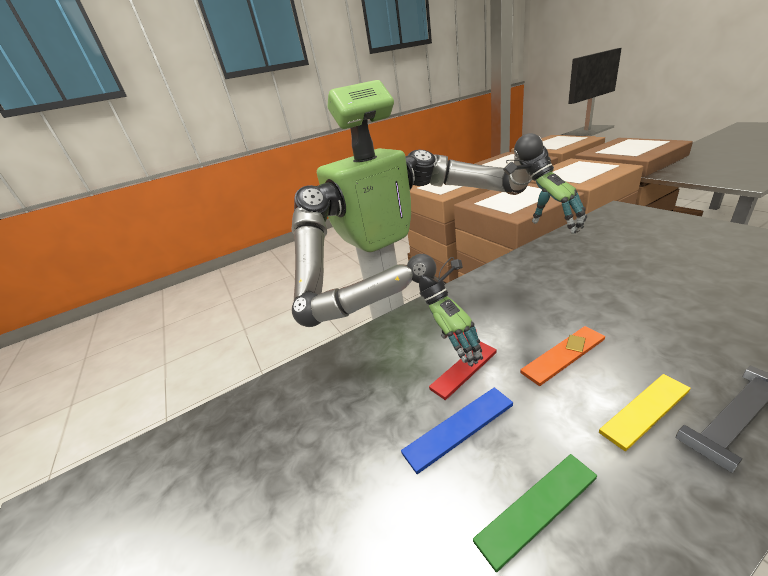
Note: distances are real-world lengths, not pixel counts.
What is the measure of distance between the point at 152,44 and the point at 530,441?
414.2cm

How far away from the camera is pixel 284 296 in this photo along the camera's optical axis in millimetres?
3169

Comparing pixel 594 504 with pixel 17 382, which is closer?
pixel 594 504

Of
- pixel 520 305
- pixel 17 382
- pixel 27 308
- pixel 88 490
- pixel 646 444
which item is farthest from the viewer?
pixel 27 308

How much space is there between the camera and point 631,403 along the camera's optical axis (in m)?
0.762

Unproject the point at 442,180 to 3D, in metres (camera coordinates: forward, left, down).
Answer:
(1.265, -0.212, -0.390)

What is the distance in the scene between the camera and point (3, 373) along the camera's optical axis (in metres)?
2.872

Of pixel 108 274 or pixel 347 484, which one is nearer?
pixel 347 484

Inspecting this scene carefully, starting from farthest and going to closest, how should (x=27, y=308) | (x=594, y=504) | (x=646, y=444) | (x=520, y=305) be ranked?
(x=27, y=308) → (x=520, y=305) → (x=646, y=444) → (x=594, y=504)

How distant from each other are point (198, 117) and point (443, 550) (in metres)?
4.051

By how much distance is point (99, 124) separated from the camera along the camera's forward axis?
10.182 feet

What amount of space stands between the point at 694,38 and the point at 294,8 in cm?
401.8

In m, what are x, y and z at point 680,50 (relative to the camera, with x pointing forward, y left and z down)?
(3.657, -3.109, -2.491)

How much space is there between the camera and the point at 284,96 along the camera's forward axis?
12.329 feet

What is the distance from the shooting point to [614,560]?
55.4 cm

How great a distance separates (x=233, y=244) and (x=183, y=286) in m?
0.695

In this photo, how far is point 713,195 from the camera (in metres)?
3.153

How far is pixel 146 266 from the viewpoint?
3.644 metres

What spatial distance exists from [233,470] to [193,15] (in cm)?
395.4

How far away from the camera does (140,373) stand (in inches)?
100.95

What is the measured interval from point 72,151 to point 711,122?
625.3 cm

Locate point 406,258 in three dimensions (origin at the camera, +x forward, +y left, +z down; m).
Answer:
(3.397, -0.219, -0.287)

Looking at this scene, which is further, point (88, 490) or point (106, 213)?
point (106, 213)
